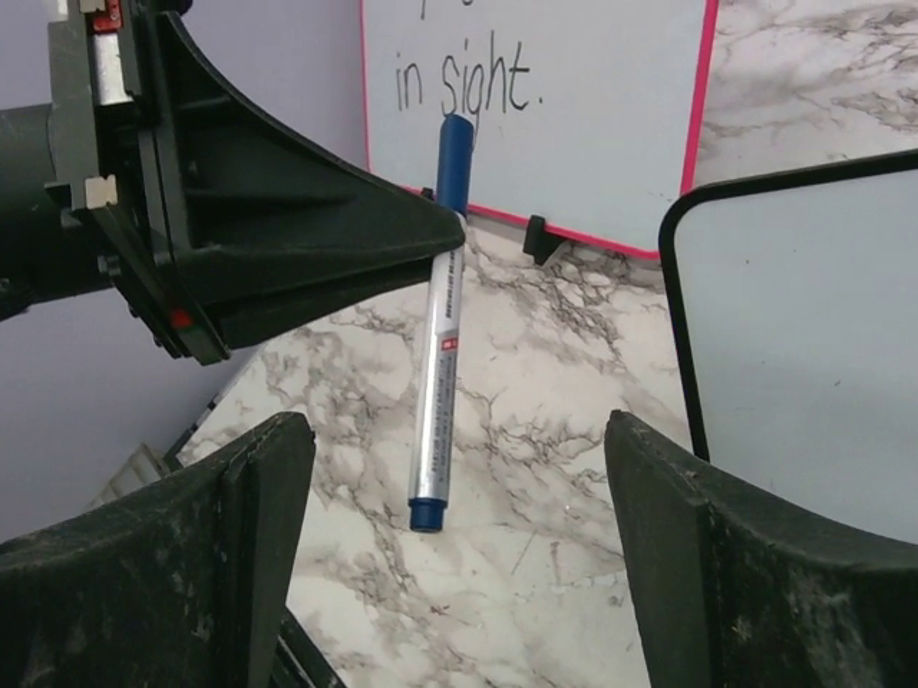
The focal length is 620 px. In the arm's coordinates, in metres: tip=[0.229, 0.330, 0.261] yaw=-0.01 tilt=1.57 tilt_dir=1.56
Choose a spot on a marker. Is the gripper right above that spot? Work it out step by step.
Marker: pixel (438, 373)
Spot straight below the gripper: (698, 656)
Offset right in the image ≈ -0.010 m
Offset up in the image ≈ 0.025 m
Image right, in the arm's axes = (cos(yaw), sin(yaw)) = (cos(-0.01), sin(-0.01)) = (1.000, -0.010)
Image up, in the arm's axes = (-sin(yaw), cos(yaw)) = (0.010, 1.000)
Move = offset right × image right + offset up × image up = -0.010 × (1.000, -0.010) + 0.025 × (0.010, 1.000) = (-0.010, 0.025) m
Goal = tip + move = (0.229, 0.330) + (-0.010, 0.025) = (0.219, 0.355) m
Distance to move = √((-0.010)² + 0.025²) = 0.027 m
Lined up (within 0.02 m)? 0.027 ≥ 0.02, so no
